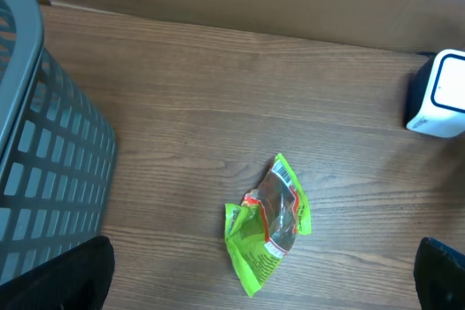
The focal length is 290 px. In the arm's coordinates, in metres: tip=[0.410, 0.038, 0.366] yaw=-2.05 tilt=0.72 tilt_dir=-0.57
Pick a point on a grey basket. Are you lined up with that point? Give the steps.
Grey basket: pixel (45, 138)
Spot straight below the gripper: (242, 234)
Error right in the image ≈ -0.194 m
Error up in the image ≈ 0.090 m
Image right, in the arm's axes = (cos(yaw), sin(yaw)) = (cos(-2.05), sin(-2.05)) = (-0.461, -0.887)
Image up, in the arm's axes = (-sin(yaw), cos(yaw)) = (0.887, -0.461)
Move = error right × image right + error up × image up = -0.194 × (-0.461, -0.887) + 0.090 × (0.887, -0.461) = (0.169, 0.131) m
Target = tip + move = (0.410, 0.038) + (0.169, 0.131) = (0.579, 0.169) m
Length of the move = √(0.169² + 0.131²) = 0.214 m
Lined up (within 0.02 m)? 0.214 ≥ 0.02, so no
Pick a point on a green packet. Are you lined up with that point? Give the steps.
Green packet: pixel (268, 220)
Spot straight below the gripper: (242, 234)
Error right in the image ≈ 0.035 m
Error up in the image ≈ 0.021 m
Image right, in the arm's axes = (cos(yaw), sin(yaw)) = (cos(-2.05), sin(-2.05)) = (-0.461, -0.887)
Image up, in the arm's axes = (-sin(yaw), cos(yaw)) = (0.887, -0.461)
Move = error right × image right + error up × image up = 0.035 × (-0.461, -0.887) + 0.021 × (0.887, -0.461) = (0.002, -0.041) m
Target = tip + move = (0.410, 0.038) + (0.002, -0.041) = (0.412, -0.003) m
Length of the move = √(0.002² + (-0.041)²) = 0.041 m
Lined up (within 0.02 m)? 0.041 ≥ 0.02, so no
